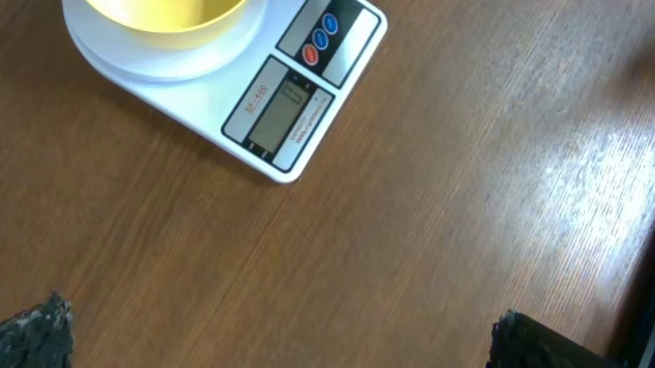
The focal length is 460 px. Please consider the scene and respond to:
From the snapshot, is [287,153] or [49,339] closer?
[49,339]

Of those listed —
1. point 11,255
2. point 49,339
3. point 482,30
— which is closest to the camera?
point 49,339

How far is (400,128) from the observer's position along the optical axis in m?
0.348

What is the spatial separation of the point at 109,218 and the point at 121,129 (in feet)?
0.214

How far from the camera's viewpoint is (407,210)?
0.337 m

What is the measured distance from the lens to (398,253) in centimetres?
33.1

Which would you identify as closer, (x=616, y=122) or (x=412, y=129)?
(x=412, y=129)

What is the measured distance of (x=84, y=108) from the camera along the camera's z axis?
315mm

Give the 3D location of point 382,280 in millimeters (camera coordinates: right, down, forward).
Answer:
(38, 68, 326)

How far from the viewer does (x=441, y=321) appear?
12.87 inches

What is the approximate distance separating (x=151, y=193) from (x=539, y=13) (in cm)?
34.1

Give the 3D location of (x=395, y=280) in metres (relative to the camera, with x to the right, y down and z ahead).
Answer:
(0.047, 0.068, 0.327)

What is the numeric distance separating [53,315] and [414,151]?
11.48 inches

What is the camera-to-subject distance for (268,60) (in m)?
0.318

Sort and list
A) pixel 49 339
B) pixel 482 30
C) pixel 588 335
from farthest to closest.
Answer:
pixel 482 30 → pixel 588 335 → pixel 49 339

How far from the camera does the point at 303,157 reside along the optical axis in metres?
0.316

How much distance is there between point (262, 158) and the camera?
1.014 feet

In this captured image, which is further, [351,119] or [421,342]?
[351,119]

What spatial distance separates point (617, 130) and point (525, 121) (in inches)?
3.01

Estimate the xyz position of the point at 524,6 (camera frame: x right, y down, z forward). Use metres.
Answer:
(0.162, -0.147, 0.385)

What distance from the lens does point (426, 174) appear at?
1.131ft

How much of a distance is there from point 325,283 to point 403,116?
13.8 centimetres

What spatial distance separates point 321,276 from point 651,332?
232 millimetres
